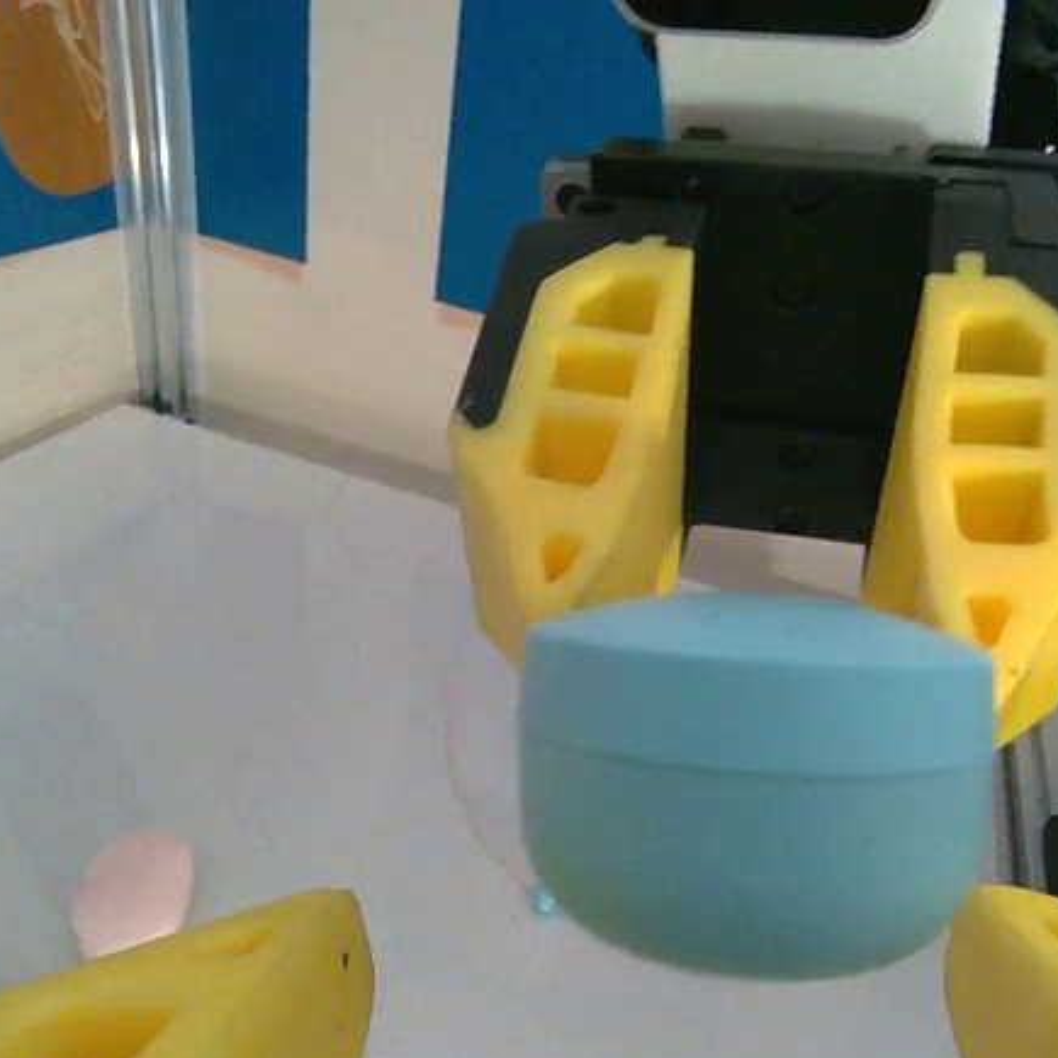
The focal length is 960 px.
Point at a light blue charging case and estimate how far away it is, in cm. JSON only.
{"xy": [757, 772], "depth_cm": 6.6}
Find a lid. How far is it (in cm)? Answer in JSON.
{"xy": [813, 687], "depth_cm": 6.4}
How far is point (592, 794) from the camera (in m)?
0.071
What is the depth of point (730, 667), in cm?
6.5
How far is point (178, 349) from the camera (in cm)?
80.2
